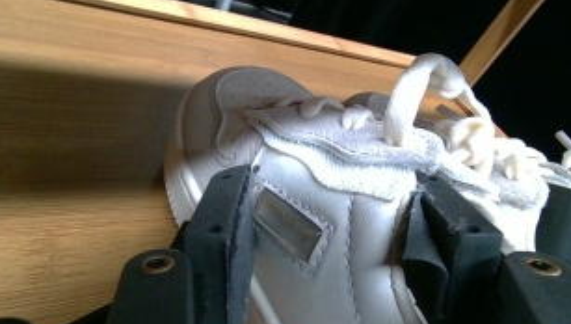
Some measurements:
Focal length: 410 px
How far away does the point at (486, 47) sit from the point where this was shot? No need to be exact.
34 centimeters
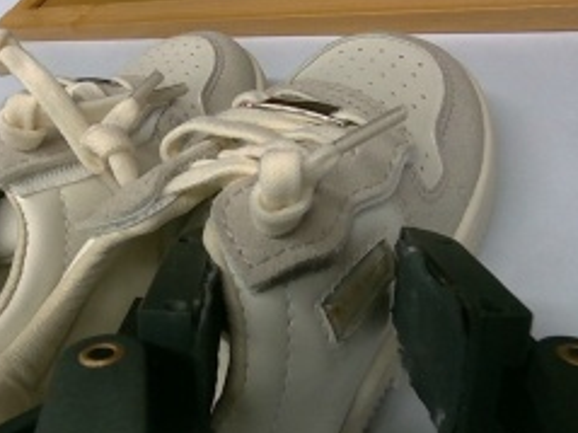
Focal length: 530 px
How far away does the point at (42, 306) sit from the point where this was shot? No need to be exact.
9 centimeters
